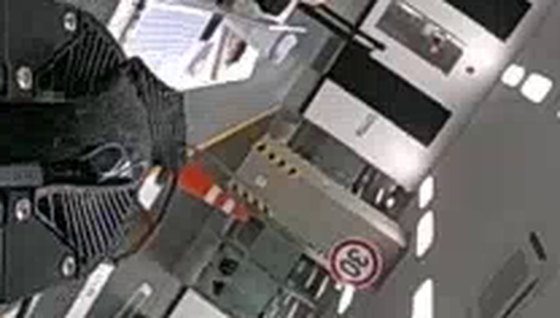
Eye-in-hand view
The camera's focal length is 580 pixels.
The distance between the camera and pixel (335, 163) comes out to 8.79 meters.
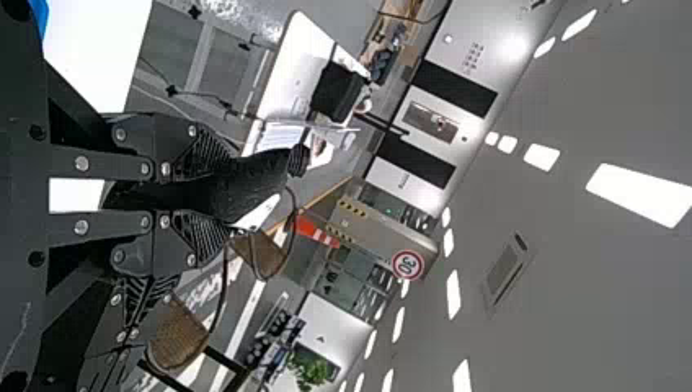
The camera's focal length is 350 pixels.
The distance between the camera and pixel (599, 175) comes out to 3.09 meters.
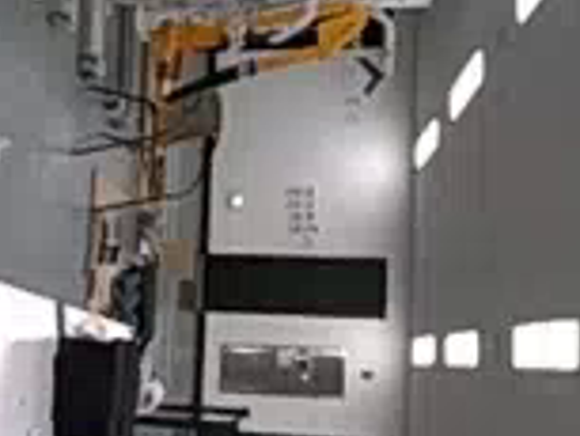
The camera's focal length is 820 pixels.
The distance between the camera and pixel (456, 286) comes out to 7.50 meters.
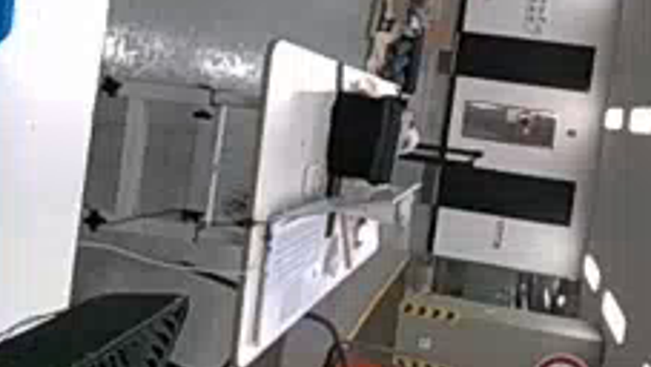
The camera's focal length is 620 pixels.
The distance between the camera and pixel (136, 44) comes out to 1.97 meters.
